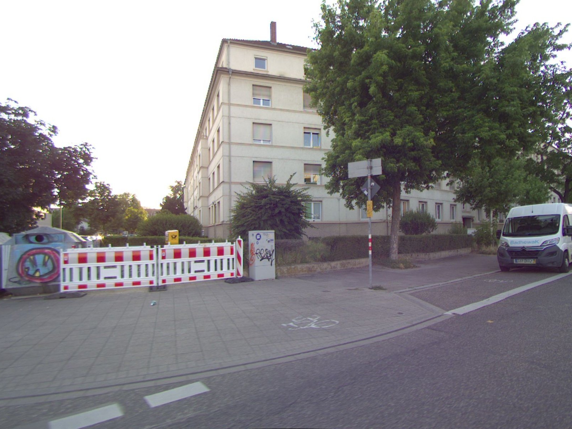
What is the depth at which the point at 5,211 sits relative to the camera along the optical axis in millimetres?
16017

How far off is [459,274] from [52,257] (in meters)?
11.7

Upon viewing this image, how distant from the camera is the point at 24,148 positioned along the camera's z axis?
16.0 m

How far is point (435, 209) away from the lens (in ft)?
114

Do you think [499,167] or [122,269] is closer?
[122,269]

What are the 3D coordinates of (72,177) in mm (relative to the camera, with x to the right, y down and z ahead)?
(-11025, -1818, 18405)

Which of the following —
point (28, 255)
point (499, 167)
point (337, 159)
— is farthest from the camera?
point (499, 167)

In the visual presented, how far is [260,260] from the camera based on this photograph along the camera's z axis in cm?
1055

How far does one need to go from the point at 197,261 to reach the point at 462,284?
26.8 feet

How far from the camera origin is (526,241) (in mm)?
12110

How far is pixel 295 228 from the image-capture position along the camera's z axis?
695 inches

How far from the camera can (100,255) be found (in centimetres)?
870

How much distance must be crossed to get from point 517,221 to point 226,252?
38.4 ft

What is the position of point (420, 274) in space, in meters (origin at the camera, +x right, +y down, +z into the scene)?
(4.48, 1.91, 11.58)

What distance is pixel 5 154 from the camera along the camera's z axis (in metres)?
15.8

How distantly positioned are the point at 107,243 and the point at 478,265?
16.2m

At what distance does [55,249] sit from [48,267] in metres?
0.43

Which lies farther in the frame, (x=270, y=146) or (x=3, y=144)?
(x=270, y=146)

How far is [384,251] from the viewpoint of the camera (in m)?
15.8

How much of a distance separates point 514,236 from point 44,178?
20.3 m

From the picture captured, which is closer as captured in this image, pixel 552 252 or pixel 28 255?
pixel 28 255

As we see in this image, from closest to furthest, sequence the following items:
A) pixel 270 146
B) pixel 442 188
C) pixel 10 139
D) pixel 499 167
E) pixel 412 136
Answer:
pixel 412 136 → pixel 10 139 → pixel 499 167 → pixel 270 146 → pixel 442 188

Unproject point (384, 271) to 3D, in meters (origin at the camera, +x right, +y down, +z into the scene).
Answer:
(3.46, 1.93, 12.27)
